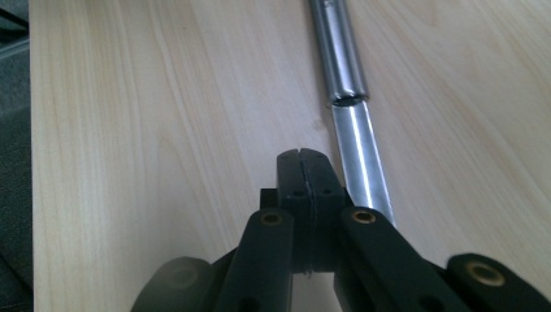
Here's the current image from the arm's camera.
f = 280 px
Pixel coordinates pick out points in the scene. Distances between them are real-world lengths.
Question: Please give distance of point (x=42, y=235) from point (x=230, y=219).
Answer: Approximately 9.1cm.

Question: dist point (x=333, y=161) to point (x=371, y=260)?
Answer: Approximately 8.5cm.

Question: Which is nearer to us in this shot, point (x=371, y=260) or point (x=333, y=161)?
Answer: Point (x=371, y=260).

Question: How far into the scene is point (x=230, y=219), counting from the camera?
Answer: Approximately 13.1cm.

